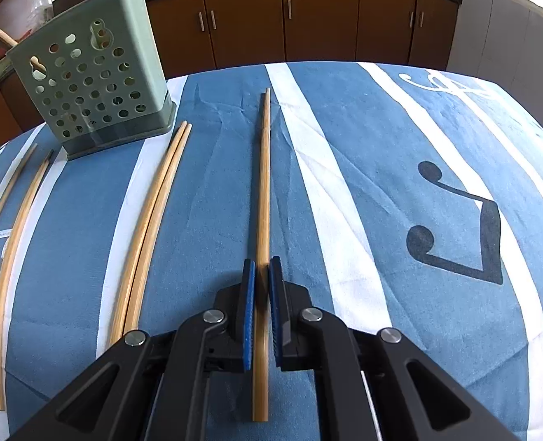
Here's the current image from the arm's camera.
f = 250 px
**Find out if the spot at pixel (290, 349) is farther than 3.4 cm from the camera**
Yes.

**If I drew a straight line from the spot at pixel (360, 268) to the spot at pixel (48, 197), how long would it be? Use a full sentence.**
A string stretched from the spot at pixel (360, 268) to the spot at pixel (48, 197) would measure 27.1 cm.

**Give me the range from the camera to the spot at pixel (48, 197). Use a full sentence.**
The image puts the spot at pixel (48, 197) at a depth of 17.5 cm.

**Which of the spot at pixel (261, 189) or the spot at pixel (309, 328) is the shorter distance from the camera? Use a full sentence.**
In this photo, of the spot at pixel (261, 189) and the spot at pixel (309, 328), the one closer to the camera is the spot at pixel (309, 328).

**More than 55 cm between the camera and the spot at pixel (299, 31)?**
Yes.

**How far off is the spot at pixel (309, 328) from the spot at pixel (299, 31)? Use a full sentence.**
The distance of the spot at pixel (299, 31) from the spot at pixel (309, 328) is about 139.6 cm.

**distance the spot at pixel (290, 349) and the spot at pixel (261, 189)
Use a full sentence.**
The 3D distance between the spot at pixel (290, 349) and the spot at pixel (261, 189) comes to 11.0 cm.

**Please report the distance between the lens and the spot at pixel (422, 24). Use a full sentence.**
Looking through the camera, the spot at pixel (422, 24) is about 96.0 cm away.

